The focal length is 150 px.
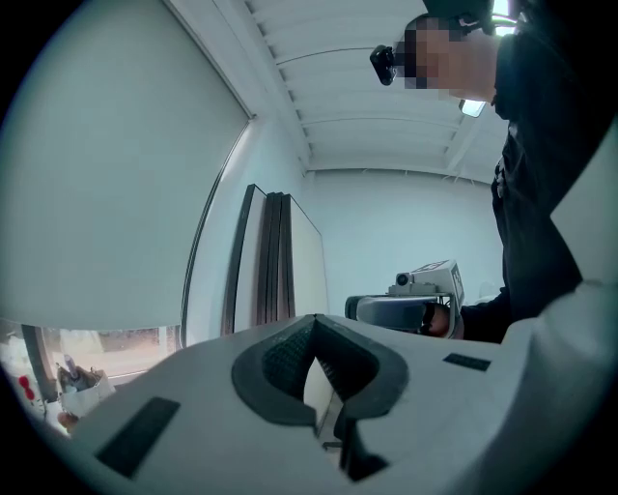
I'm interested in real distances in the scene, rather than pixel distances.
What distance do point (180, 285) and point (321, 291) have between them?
1.151 metres

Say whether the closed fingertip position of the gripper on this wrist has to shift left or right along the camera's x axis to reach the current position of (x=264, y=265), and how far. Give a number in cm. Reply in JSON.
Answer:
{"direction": "left", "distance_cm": 29.1}

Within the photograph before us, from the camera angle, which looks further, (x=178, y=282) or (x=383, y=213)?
(x=383, y=213)

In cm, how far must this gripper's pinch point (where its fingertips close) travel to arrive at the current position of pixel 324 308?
141.2

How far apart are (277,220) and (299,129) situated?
1.327 meters

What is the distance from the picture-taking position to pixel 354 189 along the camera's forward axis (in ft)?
5.919

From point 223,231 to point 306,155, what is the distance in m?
1.565

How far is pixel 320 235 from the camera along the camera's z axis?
166.4cm

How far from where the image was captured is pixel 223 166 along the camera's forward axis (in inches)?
37.84

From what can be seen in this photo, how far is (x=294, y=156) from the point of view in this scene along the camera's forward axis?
165.3 cm

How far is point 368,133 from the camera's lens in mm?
1393

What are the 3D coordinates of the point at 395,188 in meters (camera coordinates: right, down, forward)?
(1.109, -0.773, 1.669)

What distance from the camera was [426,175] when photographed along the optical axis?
158.8 centimetres

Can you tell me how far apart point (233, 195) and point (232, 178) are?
0.173m

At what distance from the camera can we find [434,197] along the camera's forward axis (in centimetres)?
150.3

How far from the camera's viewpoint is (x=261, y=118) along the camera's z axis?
1.069m

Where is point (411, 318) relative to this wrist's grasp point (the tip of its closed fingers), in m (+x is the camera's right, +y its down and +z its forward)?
(0.089, 0.015, 0.004)

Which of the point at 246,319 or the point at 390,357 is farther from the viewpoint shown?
the point at 246,319

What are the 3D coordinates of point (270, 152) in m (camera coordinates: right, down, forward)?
(-0.356, -0.856, 1.154)

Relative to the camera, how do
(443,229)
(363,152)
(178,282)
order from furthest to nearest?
(363,152)
(443,229)
(178,282)

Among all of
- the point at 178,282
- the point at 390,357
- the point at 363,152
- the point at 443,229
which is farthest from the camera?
the point at 363,152

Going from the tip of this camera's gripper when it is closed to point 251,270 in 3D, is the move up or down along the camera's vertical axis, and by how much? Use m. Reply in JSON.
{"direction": "down", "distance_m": 0.090}

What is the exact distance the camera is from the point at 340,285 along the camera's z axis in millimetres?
1559

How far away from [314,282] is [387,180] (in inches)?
64.55

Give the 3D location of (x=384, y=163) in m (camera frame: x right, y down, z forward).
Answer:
(0.975, -1.094, 1.638)

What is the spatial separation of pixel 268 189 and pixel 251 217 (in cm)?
43.8
